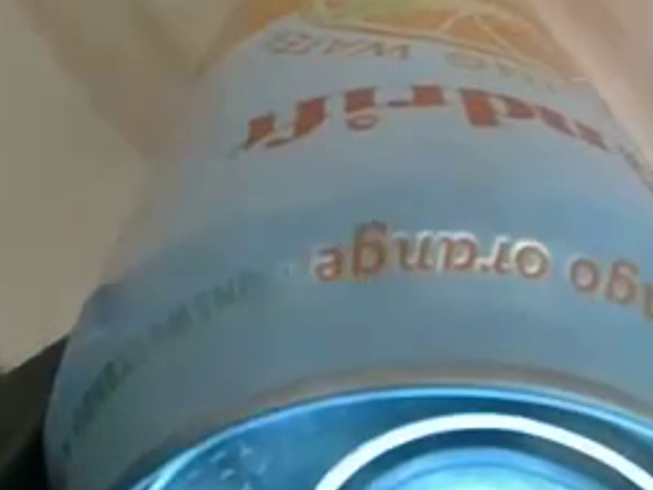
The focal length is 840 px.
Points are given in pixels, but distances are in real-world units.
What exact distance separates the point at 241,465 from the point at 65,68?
0.489 feet

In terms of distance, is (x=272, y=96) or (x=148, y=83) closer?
(x=272, y=96)

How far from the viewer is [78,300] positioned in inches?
8.40

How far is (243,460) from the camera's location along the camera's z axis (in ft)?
0.199

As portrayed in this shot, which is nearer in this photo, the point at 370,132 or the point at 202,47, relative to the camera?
the point at 370,132

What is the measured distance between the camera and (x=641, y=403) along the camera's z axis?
54 mm

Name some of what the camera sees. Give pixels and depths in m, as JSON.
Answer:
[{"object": "orange can", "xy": [421, 341], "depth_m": 0.052}]

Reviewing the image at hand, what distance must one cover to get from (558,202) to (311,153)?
19mm

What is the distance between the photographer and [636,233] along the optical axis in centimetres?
6.2

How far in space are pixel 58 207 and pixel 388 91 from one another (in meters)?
0.149

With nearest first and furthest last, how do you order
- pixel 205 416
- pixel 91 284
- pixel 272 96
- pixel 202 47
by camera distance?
pixel 205 416 → pixel 272 96 → pixel 202 47 → pixel 91 284

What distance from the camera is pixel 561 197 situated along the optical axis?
2.42 inches

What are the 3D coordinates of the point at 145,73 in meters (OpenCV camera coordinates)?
(-0.041, -0.039, 0.189)

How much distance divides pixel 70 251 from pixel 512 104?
0.158m

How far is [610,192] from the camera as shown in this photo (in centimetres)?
6.5

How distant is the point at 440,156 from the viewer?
6.2 centimetres

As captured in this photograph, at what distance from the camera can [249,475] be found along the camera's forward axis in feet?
0.201

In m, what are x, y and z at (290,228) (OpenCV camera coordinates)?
(-0.003, -0.001, 0.060)
